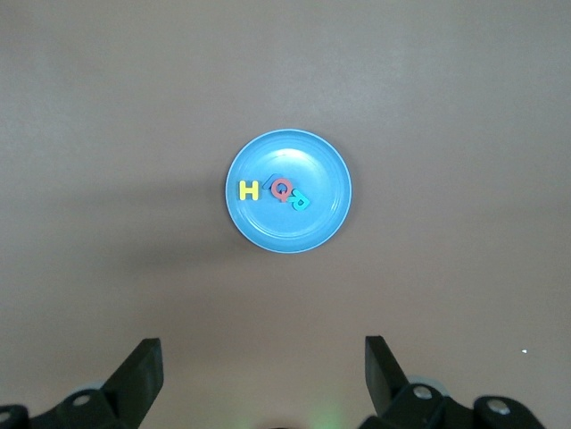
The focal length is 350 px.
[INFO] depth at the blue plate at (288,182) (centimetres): 54.9
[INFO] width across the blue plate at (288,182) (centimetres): 19.7
